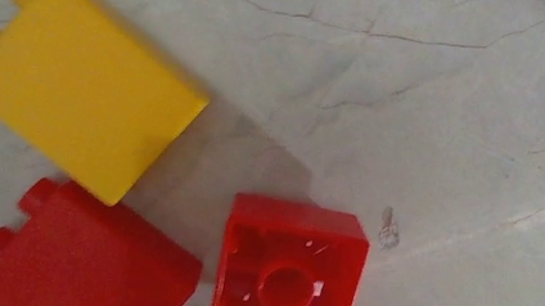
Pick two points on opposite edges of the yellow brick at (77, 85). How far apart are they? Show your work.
Physical size ≈ 3.3 cm
Opposite edges: (30, 144), (128, 23)
Apparent size = √((128 − 30)² + (144 − 23)²) = 156 px
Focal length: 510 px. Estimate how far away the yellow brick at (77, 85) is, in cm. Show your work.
Depth = focal length × physical size / apparent size = 510 × 3.3 / 156 = 10.8 cm
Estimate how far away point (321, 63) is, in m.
0.124
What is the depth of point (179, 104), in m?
0.107
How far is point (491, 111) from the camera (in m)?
0.132
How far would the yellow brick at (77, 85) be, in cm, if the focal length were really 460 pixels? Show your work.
Depth = focal length × physical size / apparent size = 460 × 3.3 / 156 = 9.7 cm
